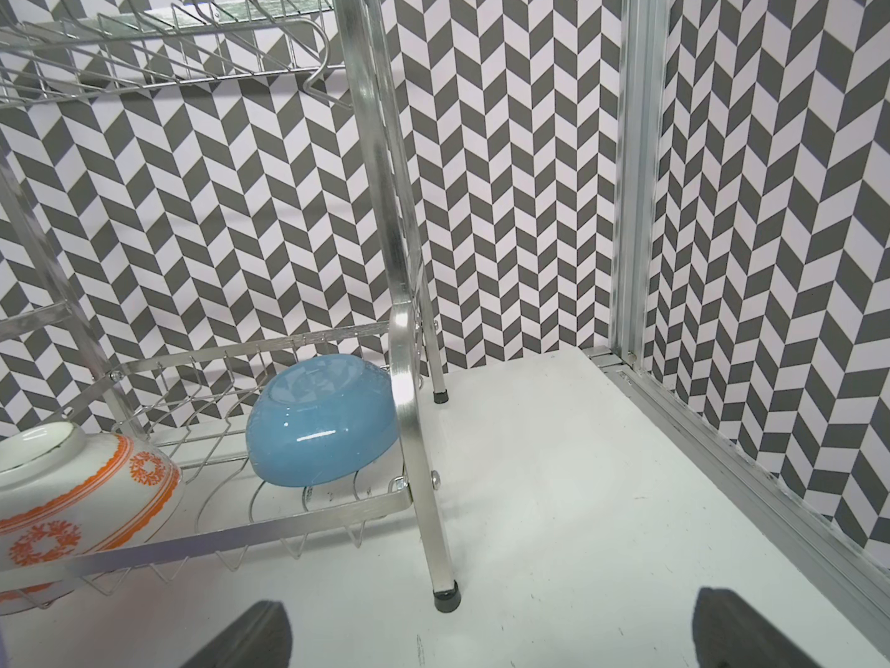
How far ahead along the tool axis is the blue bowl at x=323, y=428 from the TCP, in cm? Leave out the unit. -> 16.0
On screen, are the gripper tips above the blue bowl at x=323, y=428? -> no
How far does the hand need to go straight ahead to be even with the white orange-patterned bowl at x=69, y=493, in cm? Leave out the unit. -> 10.8
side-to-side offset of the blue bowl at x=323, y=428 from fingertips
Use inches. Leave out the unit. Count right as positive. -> -3.7
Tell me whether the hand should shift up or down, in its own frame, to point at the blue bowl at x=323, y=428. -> down
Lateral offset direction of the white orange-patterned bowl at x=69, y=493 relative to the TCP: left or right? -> left
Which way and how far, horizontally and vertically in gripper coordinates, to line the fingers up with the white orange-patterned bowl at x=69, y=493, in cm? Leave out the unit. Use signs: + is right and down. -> [-21.4, 6.5]
